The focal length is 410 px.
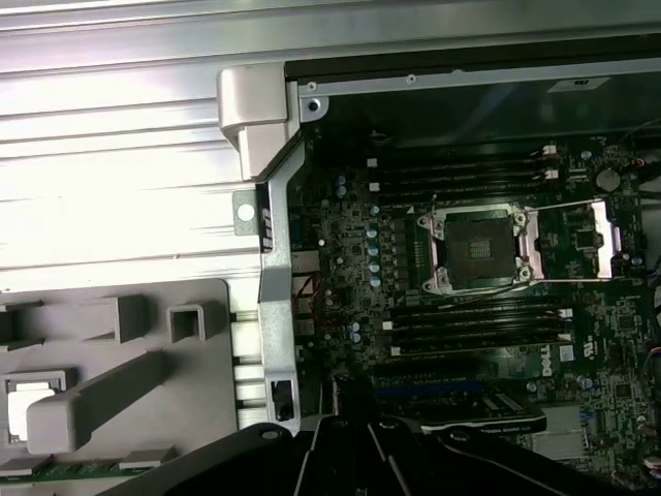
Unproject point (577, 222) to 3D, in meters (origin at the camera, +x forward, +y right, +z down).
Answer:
(0.351, 0.216, -0.029)

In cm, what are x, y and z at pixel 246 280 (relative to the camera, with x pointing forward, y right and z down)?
(37.2, -7.4, 2.2)

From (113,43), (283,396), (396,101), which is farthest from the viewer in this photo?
(113,43)

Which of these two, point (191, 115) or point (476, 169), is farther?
point (191, 115)

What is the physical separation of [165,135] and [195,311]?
6.45 inches

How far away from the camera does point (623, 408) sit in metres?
0.347

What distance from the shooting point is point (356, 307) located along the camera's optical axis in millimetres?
352

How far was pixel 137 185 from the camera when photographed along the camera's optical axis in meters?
0.375

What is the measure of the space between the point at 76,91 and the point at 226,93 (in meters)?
0.261

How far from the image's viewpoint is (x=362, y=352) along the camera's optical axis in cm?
35.0

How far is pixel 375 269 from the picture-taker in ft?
1.127

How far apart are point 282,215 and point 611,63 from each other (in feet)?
0.601

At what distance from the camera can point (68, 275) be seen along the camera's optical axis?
1.233 ft

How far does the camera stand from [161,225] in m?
0.374

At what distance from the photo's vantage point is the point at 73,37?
37.9 cm

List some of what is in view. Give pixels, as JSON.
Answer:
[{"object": "cpu", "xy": [28, 398]}]

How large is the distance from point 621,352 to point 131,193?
452mm

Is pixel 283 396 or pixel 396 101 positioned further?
pixel 396 101
